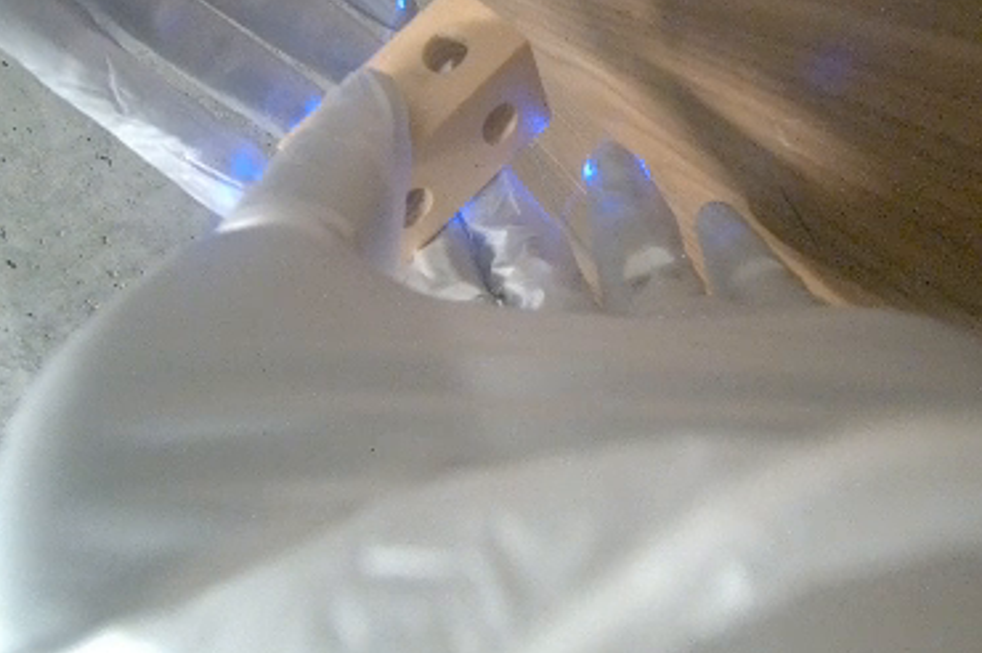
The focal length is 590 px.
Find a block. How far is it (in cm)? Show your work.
Position in the image: (455, 112)
Edges: (374, 58), (492, 176)
Span in pixels = sqrt((492 - 374)^2 + (176 - 58)^2) = 167 px
Actual span ≈ 3.5 cm
Distance from the camera = focal length * actual span / span in pixels = 590 * 3.5 / 167 = 12.4 cm
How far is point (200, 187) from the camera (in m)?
0.17
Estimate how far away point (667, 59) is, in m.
0.21
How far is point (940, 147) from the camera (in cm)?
11.8
